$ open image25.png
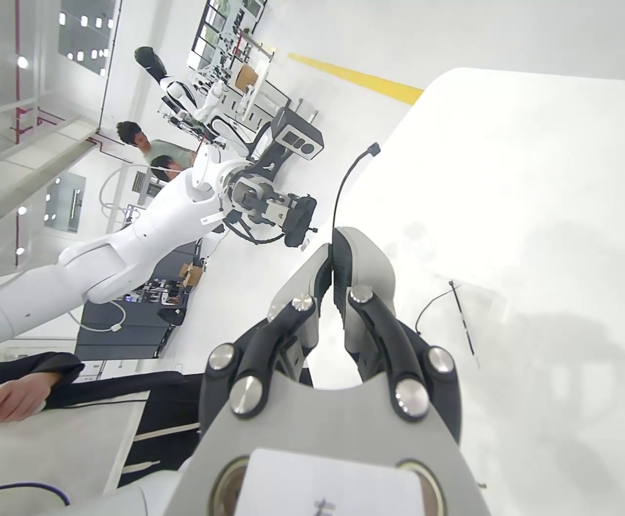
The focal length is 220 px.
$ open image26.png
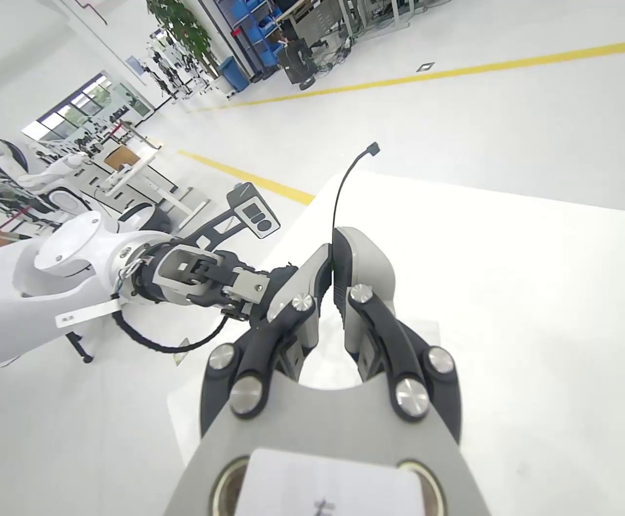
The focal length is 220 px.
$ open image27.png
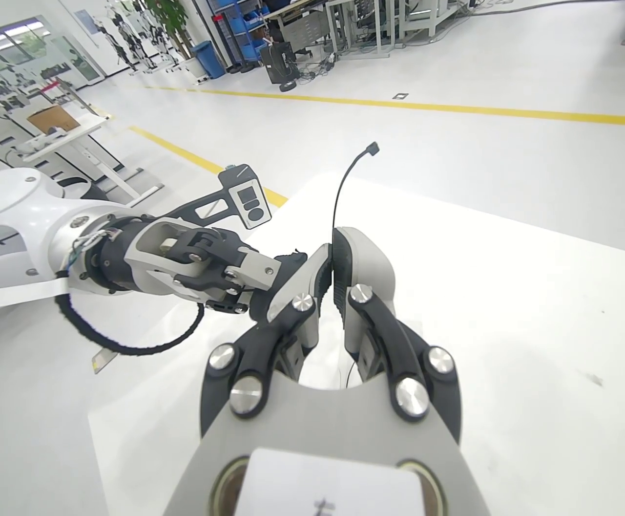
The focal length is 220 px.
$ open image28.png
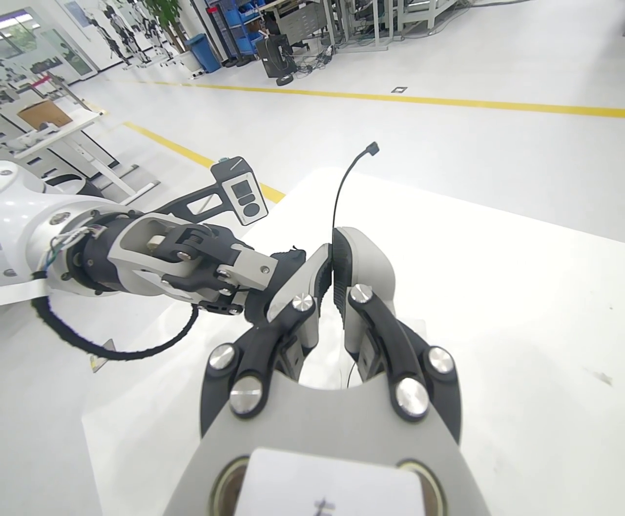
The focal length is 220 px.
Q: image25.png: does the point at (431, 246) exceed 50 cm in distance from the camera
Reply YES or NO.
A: NO
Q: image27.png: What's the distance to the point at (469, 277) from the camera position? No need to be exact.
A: That's 31 cm.
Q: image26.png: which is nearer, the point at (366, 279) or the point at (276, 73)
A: The point at (366, 279) is the nearer one.
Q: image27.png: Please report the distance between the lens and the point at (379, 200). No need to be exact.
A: It's roughly 45 cm from the lens.
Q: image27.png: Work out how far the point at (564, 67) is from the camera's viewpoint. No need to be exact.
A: 180 cm or so.
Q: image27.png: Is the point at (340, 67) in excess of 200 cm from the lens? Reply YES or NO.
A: YES
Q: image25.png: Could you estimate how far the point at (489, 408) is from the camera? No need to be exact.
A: Its depth is about 23 cm.
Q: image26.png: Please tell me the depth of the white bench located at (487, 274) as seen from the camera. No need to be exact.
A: 28 cm or so.
